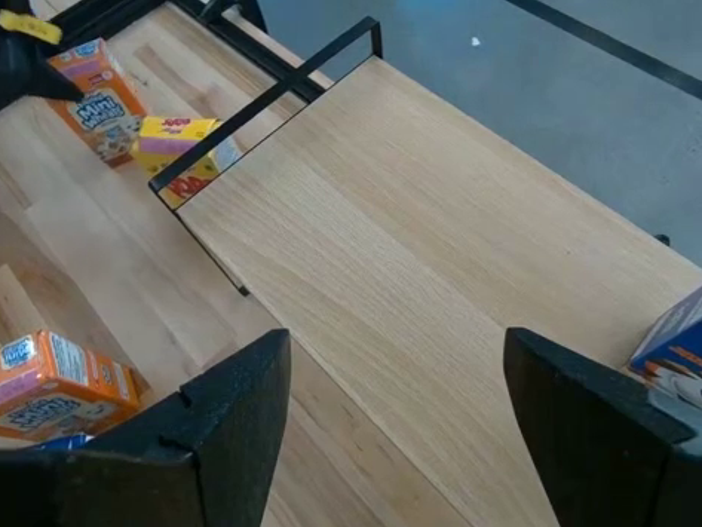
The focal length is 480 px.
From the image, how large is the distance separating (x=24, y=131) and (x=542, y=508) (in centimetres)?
68.9

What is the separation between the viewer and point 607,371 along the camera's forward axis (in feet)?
0.26

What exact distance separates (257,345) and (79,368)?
1.072ft

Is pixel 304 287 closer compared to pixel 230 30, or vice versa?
pixel 304 287

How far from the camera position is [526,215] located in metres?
0.30

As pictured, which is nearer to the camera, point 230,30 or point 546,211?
point 546,211

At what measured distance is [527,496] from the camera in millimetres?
237

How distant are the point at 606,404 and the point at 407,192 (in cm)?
26.5

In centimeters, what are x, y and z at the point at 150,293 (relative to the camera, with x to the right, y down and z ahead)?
(-20.0, 3.0, 48.3)

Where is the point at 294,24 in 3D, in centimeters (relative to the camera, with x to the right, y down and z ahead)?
(-23.0, -97.7, 196.7)

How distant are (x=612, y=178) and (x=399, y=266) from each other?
1418 mm

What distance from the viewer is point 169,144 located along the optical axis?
1.303ft

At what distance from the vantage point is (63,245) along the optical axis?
52.1cm

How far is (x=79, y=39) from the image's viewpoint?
0.66 meters

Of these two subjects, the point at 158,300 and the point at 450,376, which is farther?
the point at 158,300

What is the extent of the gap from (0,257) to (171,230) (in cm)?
19.2

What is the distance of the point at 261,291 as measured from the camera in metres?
0.30

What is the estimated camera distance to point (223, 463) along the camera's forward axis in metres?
0.07

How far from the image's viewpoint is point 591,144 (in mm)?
1526

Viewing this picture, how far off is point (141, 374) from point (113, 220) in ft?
0.60

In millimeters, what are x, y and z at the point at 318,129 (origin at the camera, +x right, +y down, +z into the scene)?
(-24, -99, 356)

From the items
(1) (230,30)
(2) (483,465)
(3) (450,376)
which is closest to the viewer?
(2) (483,465)

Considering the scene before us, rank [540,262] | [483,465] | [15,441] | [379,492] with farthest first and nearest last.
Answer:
[15,441]
[379,492]
[540,262]
[483,465]
